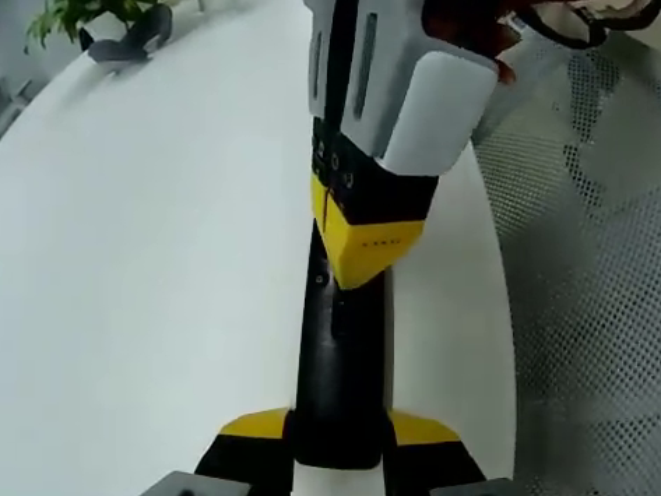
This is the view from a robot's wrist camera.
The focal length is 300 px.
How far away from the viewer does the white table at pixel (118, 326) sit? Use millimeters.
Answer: It's about 143 millimeters away.
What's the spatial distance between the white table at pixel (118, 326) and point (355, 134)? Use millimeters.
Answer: That's roughly 172 millimeters.
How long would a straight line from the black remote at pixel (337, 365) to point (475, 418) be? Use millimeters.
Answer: Around 75 millimeters, point to point.
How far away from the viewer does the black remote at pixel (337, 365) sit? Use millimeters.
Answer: 122 millimeters.
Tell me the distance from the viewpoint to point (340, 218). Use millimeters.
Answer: I'd estimate 92 millimeters.
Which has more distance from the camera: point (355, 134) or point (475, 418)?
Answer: Point (475, 418), I'd say.
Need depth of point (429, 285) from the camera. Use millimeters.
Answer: 149 millimeters from the camera.
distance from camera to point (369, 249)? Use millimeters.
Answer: It's about 96 millimeters away.
